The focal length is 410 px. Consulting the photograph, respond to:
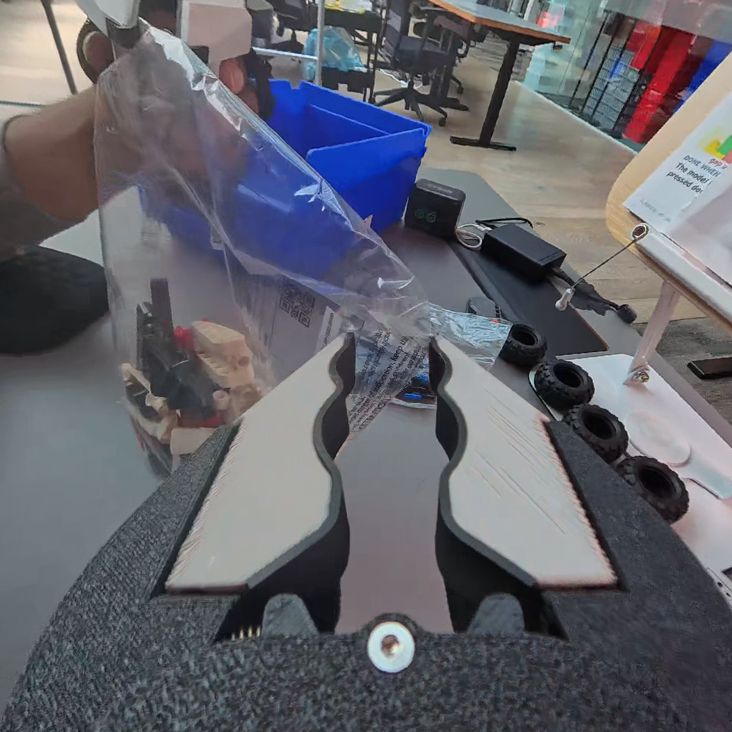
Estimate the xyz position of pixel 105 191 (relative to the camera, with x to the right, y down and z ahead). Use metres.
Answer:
(-0.104, -0.070, 0.179)

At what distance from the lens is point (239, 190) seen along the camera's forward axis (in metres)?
0.15

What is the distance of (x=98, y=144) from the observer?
173 millimetres

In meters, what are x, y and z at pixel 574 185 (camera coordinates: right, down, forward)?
(1.559, -1.325, 2.994)

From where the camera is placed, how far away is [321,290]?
0.16m

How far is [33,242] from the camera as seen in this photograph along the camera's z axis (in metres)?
0.37

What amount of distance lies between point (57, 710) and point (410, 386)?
0.33 metres

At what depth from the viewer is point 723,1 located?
125.99 inches

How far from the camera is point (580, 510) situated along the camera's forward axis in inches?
2.78

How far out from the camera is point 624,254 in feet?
7.44

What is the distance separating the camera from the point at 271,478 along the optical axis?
0.08 metres

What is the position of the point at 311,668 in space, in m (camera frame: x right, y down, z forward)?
(-0.006, 0.036, 0.049)

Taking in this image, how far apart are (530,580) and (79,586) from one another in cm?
6.8

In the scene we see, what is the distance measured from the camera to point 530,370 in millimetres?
422

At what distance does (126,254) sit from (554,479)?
0.19 metres

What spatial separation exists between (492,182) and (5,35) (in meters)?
3.67

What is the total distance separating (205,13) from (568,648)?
0.23 metres
